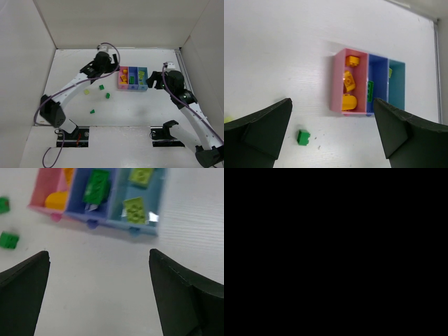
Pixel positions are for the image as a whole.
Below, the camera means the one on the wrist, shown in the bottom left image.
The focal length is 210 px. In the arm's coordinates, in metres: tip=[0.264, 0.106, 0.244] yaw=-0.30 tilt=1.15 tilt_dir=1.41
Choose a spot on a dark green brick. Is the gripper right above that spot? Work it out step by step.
Dark green brick: at (97, 186)
Spot straight below the gripper: (142, 269)
Offset right in the image: about -0.066 m
Offset up in the image: about 0.145 m
Image right, in the arm's axes = (cos(yaw), sin(yaw)) = (cos(-0.30), sin(-0.30)) = (0.955, -0.296)
Image up, in the arm's axes = (-sin(yaw), cos(yaw)) = (0.296, 0.955)
Move = offset right * image right + offset up * image up = -0.066 * (0.955, -0.296) + 0.145 * (0.296, 0.955) = (-0.020, 0.158) m
Goal = tip + move = (0.264, 0.106) + (-0.020, 0.158) = (0.244, 0.264) m
Distance to move = sqrt((-0.020)^2 + 0.158^2) = 0.159 m
Lined up (within 0.02 m)? 0.159 >= 0.02, so no
